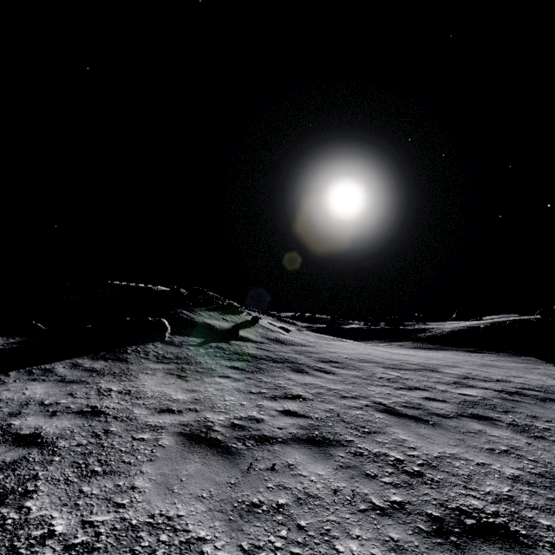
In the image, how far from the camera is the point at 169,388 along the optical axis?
6.63 meters

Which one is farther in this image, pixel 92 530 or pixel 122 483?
pixel 122 483

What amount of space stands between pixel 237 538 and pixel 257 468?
110 cm

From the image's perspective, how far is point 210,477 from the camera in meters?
3.34

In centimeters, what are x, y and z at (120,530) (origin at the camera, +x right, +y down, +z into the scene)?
(-142, 227, 250)

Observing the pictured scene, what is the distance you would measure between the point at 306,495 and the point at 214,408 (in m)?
2.86

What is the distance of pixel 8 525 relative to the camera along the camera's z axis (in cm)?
246

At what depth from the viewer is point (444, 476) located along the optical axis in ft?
12.2

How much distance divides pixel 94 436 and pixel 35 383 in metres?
3.42

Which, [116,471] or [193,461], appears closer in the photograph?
[116,471]

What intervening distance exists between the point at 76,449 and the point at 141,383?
3.23m

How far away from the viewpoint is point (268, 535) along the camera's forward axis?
101 inches

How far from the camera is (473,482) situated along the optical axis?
3615 millimetres

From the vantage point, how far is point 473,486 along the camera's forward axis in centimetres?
354

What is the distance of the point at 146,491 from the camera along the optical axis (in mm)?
3021

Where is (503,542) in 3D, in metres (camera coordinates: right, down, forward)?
(2.17, 2.55, 2.67)

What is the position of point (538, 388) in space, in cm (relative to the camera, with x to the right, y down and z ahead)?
(841, 360, 895)

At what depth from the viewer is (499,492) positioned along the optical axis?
343 cm

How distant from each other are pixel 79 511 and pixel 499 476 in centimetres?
511

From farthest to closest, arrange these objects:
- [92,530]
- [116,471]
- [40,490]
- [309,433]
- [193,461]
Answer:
[309,433], [193,461], [116,471], [40,490], [92,530]

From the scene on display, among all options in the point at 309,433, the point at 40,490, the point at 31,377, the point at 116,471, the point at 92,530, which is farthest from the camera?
the point at 31,377

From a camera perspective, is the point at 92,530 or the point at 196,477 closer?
the point at 92,530

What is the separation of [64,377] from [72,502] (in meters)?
5.17
